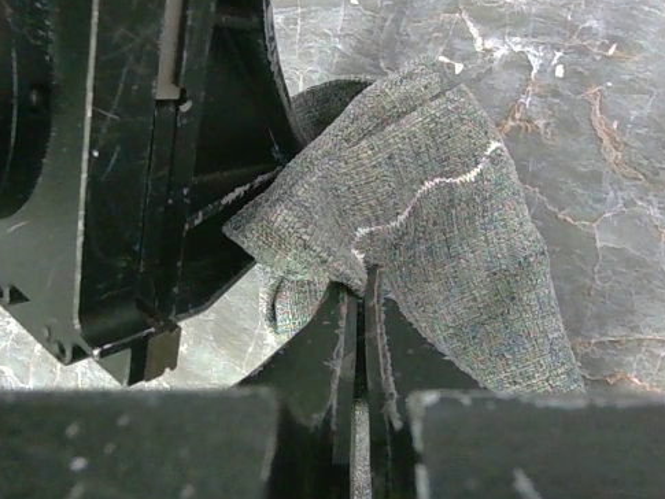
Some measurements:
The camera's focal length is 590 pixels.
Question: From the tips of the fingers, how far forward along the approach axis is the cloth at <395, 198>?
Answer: About 0.6 inches

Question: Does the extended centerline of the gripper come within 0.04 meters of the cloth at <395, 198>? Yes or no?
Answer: Yes

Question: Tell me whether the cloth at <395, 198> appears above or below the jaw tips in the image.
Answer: Above

